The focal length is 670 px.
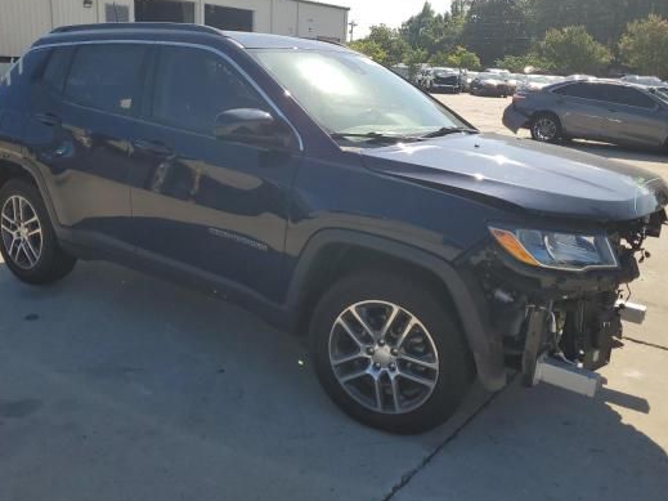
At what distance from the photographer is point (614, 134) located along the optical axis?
13.9 meters

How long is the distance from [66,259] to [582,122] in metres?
12.3

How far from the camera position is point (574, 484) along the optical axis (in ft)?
9.58

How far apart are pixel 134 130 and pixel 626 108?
1237 cm

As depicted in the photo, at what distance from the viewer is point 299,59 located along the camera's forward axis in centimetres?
375

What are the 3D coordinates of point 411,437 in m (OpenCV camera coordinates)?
(0.36, 0.87, 3.17)

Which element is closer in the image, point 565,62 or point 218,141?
point 218,141

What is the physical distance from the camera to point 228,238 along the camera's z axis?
3.47m

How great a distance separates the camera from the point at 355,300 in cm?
308

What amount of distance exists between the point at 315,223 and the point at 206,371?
1.17 meters

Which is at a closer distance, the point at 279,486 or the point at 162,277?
the point at 279,486

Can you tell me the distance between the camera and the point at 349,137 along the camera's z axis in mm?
3285

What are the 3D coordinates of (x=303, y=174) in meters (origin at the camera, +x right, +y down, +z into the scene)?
(-0.15, -0.36, 3.17)

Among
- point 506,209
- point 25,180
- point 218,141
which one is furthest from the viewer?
point 25,180

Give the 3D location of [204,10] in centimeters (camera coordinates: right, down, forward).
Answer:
(-739, -1361, 3771)

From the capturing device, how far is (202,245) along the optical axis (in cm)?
360

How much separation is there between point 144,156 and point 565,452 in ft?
8.77

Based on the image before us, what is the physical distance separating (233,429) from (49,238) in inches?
86.2

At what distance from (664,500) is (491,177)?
4.97 ft

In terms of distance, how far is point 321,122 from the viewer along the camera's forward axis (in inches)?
129

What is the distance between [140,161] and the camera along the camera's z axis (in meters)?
3.82

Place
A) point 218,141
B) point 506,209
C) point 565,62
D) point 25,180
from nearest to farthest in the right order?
point 506,209
point 218,141
point 25,180
point 565,62

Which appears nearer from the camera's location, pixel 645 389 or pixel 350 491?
pixel 350 491
